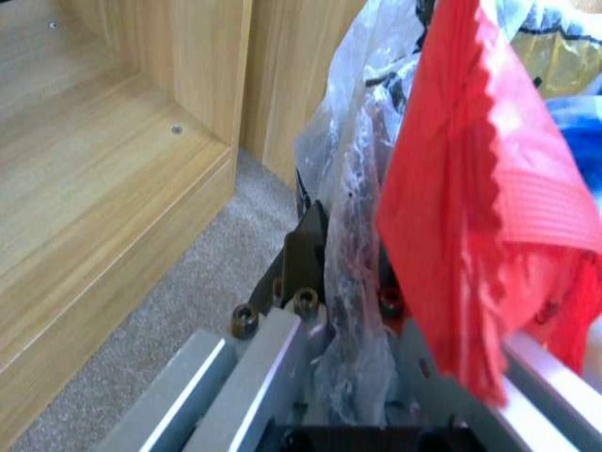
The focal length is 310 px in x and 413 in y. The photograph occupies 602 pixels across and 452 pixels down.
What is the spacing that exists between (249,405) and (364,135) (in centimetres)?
8.8

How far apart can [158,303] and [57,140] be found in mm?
190

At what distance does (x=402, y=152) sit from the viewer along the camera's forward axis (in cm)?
8.9

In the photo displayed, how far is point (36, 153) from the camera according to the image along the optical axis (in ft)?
1.133

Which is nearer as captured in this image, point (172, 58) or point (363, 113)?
point (363, 113)

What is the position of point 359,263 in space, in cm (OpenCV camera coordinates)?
(2.1, 0.9, 10.7)

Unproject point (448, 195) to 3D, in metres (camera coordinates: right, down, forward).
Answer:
(0.036, -0.006, 0.074)

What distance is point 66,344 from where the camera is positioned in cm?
29.6

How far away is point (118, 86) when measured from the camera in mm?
432

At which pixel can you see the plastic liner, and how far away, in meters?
(351, 157), 0.120 meters

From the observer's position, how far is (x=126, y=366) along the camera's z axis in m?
0.346

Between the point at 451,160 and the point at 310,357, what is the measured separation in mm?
60

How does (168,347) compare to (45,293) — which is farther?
(168,347)

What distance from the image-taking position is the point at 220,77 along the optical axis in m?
0.386

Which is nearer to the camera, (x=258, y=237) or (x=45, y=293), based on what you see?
(x=45, y=293)

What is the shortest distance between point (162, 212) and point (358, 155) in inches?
11.60

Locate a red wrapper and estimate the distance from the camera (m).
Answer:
(483, 189), 0.067 m

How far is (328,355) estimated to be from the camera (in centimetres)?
10.2

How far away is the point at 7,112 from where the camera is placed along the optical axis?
363mm
